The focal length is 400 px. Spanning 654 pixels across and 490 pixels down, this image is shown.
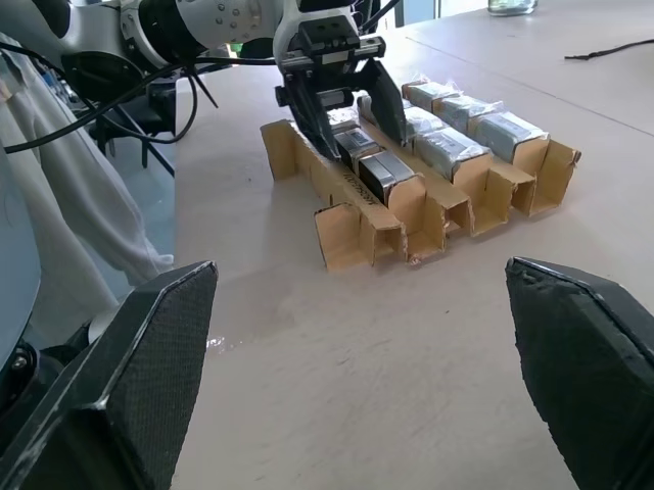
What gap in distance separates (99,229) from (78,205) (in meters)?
0.076

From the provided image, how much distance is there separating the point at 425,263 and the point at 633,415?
18.5 centimetres

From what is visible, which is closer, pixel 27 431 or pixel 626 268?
pixel 27 431

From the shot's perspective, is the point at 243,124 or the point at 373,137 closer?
the point at 373,137

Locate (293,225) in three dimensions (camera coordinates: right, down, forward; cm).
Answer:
(-2.1, -1.4, 29.4)

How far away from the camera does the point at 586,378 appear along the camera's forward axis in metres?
0.068

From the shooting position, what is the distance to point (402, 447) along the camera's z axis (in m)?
0.163

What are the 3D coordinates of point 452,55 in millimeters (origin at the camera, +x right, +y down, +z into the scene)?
(174, -253, 537)

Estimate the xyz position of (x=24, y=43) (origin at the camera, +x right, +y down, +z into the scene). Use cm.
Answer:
(-24.5, -16.5, 32.7)

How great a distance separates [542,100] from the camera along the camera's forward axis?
37.9 cm

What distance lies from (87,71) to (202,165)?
0.122m

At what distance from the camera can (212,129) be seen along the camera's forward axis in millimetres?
470

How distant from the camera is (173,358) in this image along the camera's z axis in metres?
0.074

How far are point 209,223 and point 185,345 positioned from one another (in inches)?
9.62

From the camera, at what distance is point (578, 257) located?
0.222m

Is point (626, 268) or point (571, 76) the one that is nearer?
point (626, 268)

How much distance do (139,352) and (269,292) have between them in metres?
0.182

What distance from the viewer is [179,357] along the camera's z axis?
77mm

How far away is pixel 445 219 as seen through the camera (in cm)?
23.1

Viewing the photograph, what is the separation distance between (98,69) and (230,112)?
0.583ft

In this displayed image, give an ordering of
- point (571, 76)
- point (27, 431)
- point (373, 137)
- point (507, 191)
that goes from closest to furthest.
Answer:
point (27, 431) → point (507, 191) → point (373, 137) → point (571, 76)

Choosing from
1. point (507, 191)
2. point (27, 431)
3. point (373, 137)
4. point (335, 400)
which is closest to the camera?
point (27, 431)

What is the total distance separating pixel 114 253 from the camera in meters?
1.048
